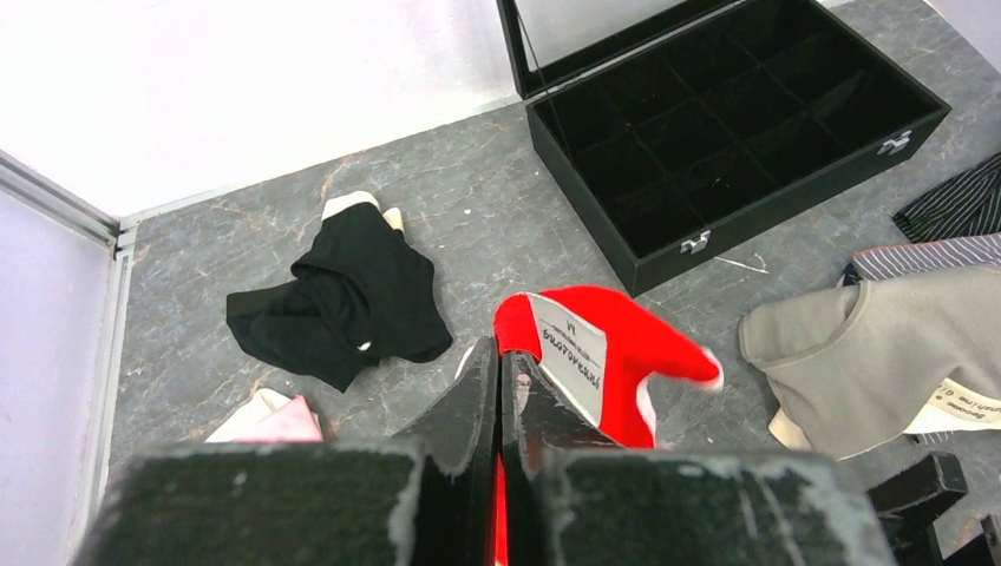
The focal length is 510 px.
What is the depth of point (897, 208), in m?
0.535
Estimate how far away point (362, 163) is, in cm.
68.8
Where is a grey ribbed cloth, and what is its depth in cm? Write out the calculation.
Location: (856, 348)
Edge pixels: (864, 281), (899, 433)
Size in pixels = √((899 − 864)² + (433 − 281)²) = 156 px
True size ≈ 12.6 cm
Depth = focal length × true size ÷ size in pixels = 510 × 12.6 ÷ 156 = 41.2 cm
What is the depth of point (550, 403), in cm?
9.3
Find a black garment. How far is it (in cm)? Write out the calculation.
Location: (355, 300)
Edge pixels: (280, 367), (423, 256)
Size in pixels = √((423 − 280)² + (367 − 256)²) = 181 px
True size ≈ 19.1 cm
Depth = focal length × true size ÷ size in pixels = 510 × 19.1 ÷ 181 = 53.8 cm
